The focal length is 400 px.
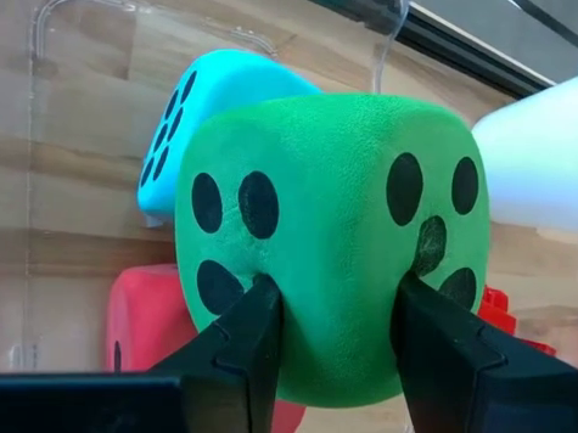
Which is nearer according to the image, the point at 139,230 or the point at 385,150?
the point at 385,150

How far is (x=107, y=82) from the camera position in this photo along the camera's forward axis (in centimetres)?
22.0

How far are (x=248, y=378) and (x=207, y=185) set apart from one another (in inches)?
2.40

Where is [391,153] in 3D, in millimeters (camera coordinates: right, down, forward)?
(23, -14, 89)

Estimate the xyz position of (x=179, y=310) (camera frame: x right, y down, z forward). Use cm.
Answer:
(-4.1, 3.6, 14.9)

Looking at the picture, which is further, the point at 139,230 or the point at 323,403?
the point at 139,230

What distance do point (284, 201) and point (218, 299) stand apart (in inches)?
1.56

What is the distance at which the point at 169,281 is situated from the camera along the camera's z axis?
154mm

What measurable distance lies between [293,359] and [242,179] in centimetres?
4.5

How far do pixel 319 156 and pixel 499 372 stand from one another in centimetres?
5.3

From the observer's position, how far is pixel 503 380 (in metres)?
0.05

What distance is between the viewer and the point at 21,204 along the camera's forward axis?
0.20 metres

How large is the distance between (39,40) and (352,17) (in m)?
0.21

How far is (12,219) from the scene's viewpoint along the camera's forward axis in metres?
0.20

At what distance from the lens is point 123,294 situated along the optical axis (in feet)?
0.51

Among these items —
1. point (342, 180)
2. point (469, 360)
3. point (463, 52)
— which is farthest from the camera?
point (463, 52)

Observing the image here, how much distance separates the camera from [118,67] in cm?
22.3

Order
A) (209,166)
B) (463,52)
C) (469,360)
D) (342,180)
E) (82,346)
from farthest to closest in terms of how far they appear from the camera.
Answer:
(463,52) > (82,346) > (209,166) > (342,180) > (469,360)

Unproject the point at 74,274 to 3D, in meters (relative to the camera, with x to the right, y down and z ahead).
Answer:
(-0.113, 0.031, 0.211)

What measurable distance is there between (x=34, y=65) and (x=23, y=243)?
92 millimetres

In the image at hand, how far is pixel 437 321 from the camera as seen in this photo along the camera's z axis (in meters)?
0.07

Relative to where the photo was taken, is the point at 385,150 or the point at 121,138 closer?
the point at 385,150

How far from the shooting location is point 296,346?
9.1 centimetres
